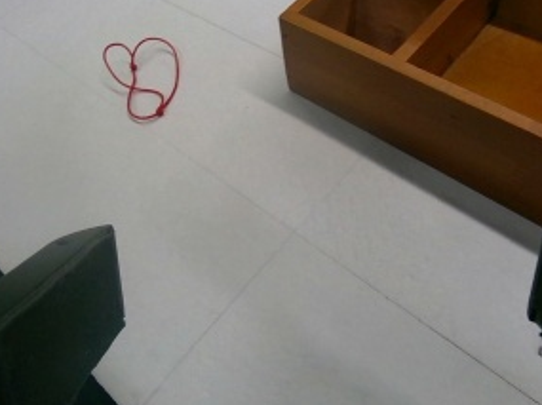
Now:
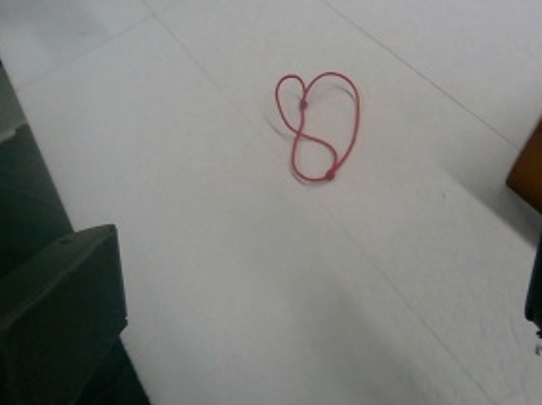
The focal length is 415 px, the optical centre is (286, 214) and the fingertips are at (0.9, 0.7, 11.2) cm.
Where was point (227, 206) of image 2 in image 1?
[79, 153]
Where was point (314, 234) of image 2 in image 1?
[152, 156]
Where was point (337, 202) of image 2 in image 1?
[168, 130]
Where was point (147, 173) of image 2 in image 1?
[7, 147]
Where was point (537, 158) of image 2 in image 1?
[294, 61]
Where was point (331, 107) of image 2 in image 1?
[157, 65]
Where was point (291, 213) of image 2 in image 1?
[133, 146]
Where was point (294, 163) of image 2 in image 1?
[130, 110]
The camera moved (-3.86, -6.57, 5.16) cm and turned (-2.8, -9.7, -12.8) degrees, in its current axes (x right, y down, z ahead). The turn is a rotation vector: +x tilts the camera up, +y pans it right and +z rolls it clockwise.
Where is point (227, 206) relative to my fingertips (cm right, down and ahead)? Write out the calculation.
Same point in image 1: (79, 153)
Lens distortion: small
With the camera's turn undone = (79, 153) rotated by (2.8, 9.7, 12.8) degrees = (178, 102)
Disparity in y = 102 - 206 = -104 px
Pixels from centre = 102 - 214 = -112 px
Depth = (focal length × move down - pixels from centre × move ahead) / disparity = (415 × (-6.57) - (-112) × 5.16) / (-104) = (-2726.55 - (-577.92)) / (-104) = -2148.63 / (-104) = 20.7 cm
Right of the camera = (x - centre x) × depth / focal length = (227 - 286) × 20.7 / 415 = -2.9 cm
Down from the camera = (y - centre y) × depth / focal length = (206 - 214) × 20.7 / 415 = -0.4 cm
Offset = (right, down, depth) - fingertips = (-2.9, -0.4, 20.7) - (0.9, 0.7, 11.2) = (-3.8, -1.1, 9.5) cm
Between the fingers? no
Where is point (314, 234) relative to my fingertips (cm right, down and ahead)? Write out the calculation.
Same point in image 1: (152, 156)
Lens distortion: small
With the camera's turn undone = (152, 156) rotated by (2.8, 9.7, 12.8) degrees = (243, 118)
Disparity in y = 118 - 234 = -116 px
Pixels from centre = 118 - 214 = -96 px
Depth = (focal length × move down - pixels from centre × move ahead) / disparity = (415 × (-6.57) - (-96) × 5.16) / (-116) = (-2726.55 - (-495.36)) / (-116) = -2231.19 / (-116) = 19.2 cm
Right of the camera = (x - centre x) × depth / focal length = (314 - 286) × 19.2 / 415 = 1.3 cm
Down from the camera = (y - centre y) × depth / focal length = (234 - 214) × 19.2 / 415 = 0.9 cm
Offset = (right, down, depth) - fingertips = (1.3, 0.9, 19.2) - (0.9, 0.7, 11.2) = (0.4, 0.2, 8.0) cm
Between the fingers? no
